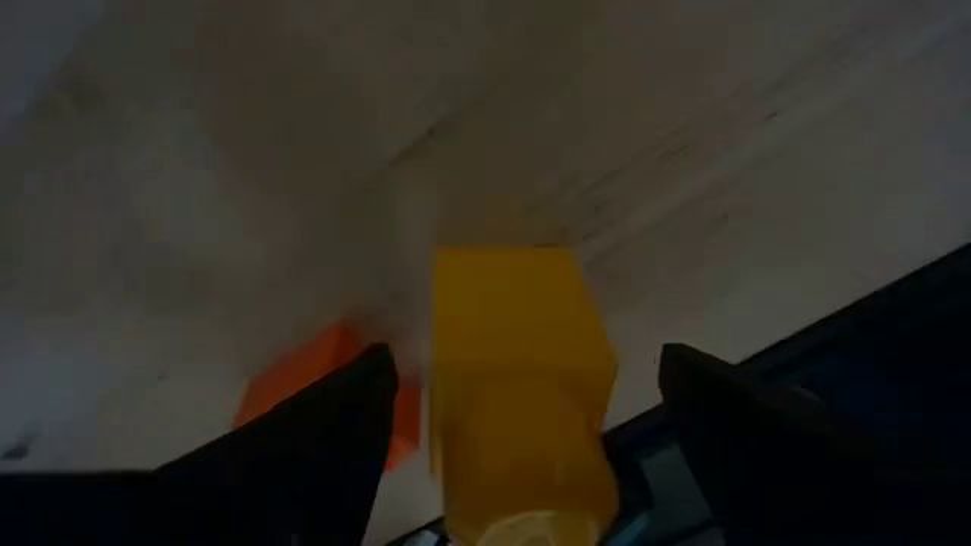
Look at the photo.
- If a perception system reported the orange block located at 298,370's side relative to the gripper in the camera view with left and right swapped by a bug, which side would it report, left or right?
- right
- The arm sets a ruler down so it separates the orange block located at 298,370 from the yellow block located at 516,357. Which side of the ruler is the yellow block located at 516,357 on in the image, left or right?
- right
